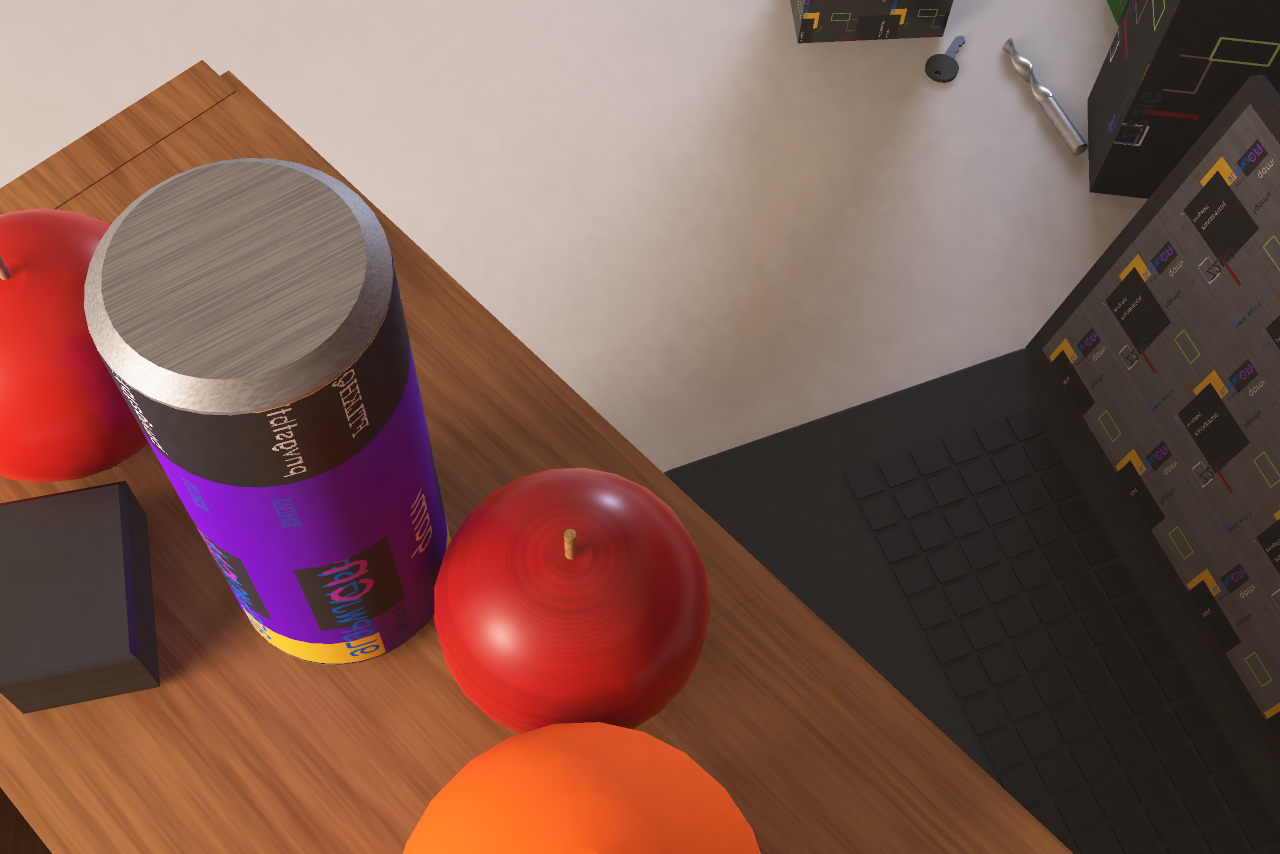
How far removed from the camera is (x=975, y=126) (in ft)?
2.981

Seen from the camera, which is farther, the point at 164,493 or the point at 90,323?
the point at 164,493

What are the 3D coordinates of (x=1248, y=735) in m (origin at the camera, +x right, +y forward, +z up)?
(0.292, 0.721, -0.148)

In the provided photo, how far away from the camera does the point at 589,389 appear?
81.5cm

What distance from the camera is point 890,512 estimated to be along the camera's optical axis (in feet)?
2.529

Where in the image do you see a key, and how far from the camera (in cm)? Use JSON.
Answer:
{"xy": [945, 63], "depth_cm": 92.8}

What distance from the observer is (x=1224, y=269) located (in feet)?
2.269

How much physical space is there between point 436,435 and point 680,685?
4.07 inches

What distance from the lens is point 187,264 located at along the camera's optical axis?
25.8 centimetres

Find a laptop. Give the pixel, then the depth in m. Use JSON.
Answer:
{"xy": [1076, 526], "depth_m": 0.770}

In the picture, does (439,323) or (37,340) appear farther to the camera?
(439,323)

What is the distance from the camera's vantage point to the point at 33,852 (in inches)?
24.11

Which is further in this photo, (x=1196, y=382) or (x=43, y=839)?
(x=1196, y=382)

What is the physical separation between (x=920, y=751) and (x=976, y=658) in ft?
1.284

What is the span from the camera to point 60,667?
1.114 feet

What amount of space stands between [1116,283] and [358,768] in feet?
1.725

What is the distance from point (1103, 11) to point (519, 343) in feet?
2.235

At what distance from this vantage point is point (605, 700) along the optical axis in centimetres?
31.9

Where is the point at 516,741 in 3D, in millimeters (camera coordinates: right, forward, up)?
(-25, 302, -63)
